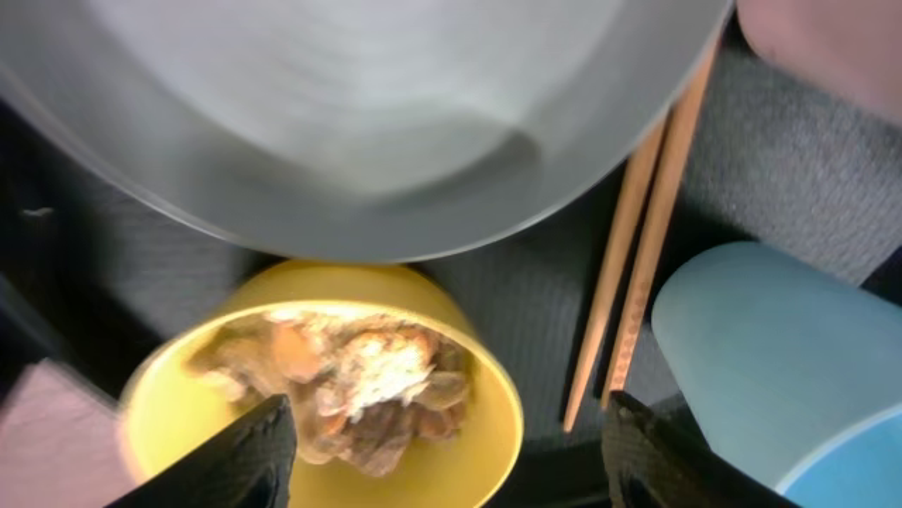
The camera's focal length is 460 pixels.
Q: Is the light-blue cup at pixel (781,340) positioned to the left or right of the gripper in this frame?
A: Easy: right.
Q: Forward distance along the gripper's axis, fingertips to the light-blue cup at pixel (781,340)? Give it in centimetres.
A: 4.1 cm more.
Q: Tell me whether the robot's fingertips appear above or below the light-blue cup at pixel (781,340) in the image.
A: The robot's fingertips appear below the light-blue cup at pixel (781,340) in the image.
